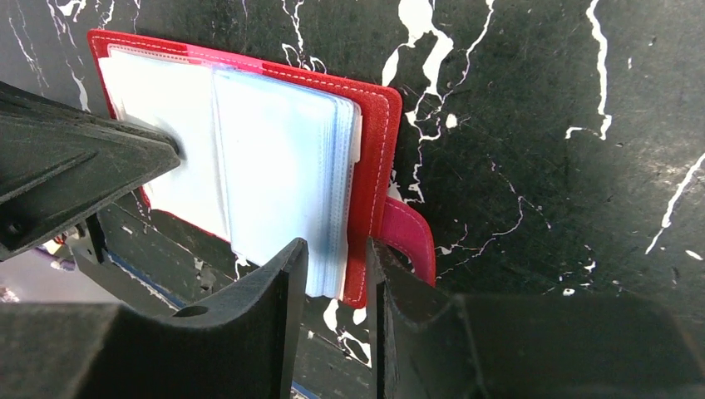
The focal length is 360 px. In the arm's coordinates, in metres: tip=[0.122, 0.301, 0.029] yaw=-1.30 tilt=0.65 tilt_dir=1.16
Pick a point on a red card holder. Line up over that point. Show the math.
Red card holder: at (377, 211)
Spot straight below the gripper: (339, 241)
Gap right in the image ≈ 0.015 m
Gap up in the image ≈ 0.016 m
Image right, in the arm's axes = (cos(yaw), sin(yaw)) = (cos(-1.30), sin(-1.30)) = (0.267, -0.964)
Image up, in the arm's axes = (-sin(yaw), cos(yaw)) = (0.964, 0.267)
Move = gap right · image right + gap up · image up = 0.015 · (0.267, -0.964) + 0.016 · (0.964, 0.267) = (0.019, -0.010) m
Goal = tip + move = (0.122, 0.301) + (0.019, -0.010) = (0.141, 0.291) m
Distance to move = √(0.019² + (-0.010)²) = 0.021 m
Lined up before the move (within 0.02 m)? 0.021 ≥ 0.02, so no
